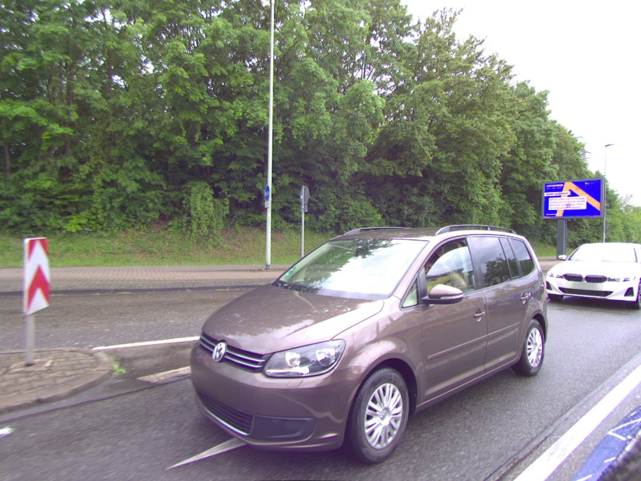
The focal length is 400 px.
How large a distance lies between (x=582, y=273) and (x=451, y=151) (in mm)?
14810

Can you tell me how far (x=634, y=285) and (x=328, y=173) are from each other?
57.7 ft

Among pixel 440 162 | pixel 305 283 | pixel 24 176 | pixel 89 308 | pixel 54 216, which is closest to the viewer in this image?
pixel 305 283

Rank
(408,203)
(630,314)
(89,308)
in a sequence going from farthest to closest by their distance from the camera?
(408,203) > (630,314) > (89,308)

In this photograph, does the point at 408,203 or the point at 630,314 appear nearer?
the point at 630,314

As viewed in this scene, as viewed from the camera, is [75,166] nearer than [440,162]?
Yes

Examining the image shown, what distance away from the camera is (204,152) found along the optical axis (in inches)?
684

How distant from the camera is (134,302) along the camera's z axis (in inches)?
334

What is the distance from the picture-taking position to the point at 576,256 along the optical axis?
11004mm

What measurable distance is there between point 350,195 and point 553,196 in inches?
640

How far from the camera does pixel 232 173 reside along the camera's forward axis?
62.3ft

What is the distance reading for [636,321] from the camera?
7.54m

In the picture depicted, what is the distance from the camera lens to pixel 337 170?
24.1 m

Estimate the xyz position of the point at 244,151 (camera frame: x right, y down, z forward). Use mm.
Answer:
(-3527, -3947, 18112)

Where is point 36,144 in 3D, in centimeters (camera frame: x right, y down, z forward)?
(-1112, -362, 1500)

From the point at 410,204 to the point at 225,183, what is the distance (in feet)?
39.9

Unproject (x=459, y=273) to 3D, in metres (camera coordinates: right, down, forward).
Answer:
(1.30, 0.30, 3.82)

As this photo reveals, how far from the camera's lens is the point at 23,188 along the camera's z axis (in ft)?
52.3

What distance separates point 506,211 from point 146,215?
29389 mm

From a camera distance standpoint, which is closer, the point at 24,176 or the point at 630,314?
the point at 630,314

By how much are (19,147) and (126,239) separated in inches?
215

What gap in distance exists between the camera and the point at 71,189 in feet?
54.0

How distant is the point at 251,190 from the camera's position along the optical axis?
2077 cm
